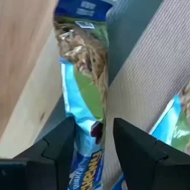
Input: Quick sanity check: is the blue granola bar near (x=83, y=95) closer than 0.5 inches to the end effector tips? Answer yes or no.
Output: no
